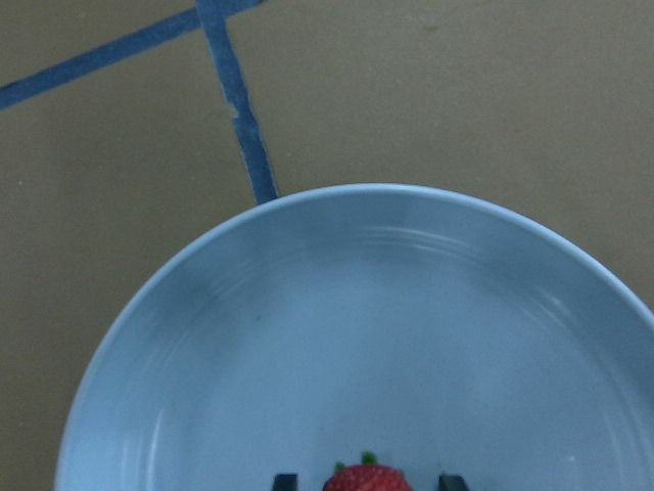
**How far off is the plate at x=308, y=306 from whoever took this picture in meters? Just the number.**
0.168

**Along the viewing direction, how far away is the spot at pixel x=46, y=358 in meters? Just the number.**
0.186

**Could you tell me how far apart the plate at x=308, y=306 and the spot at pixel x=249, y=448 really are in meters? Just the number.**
0.053

